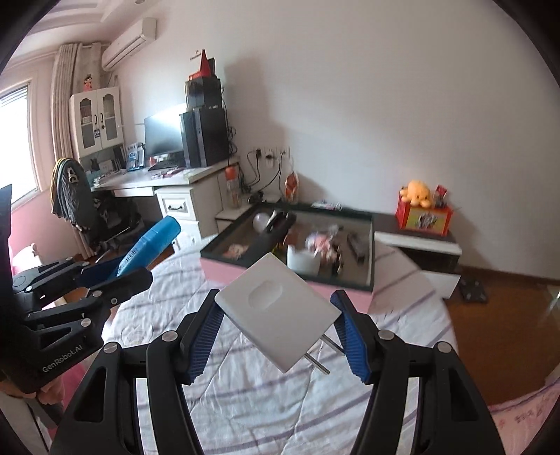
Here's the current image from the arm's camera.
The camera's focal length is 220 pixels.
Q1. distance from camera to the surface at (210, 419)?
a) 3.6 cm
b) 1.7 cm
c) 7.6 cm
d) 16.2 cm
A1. d) 16.2 cm

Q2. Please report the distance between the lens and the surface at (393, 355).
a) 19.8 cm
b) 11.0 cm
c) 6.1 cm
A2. c) 6.1 cm

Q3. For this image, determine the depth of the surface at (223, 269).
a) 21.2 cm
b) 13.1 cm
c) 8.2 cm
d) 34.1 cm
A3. d) 34.1 cm

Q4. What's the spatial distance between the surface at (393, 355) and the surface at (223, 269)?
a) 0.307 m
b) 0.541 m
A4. a) 0.307 m

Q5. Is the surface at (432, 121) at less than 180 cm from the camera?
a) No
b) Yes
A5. b) Yes

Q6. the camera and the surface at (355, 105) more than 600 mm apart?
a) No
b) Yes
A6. b) Yes

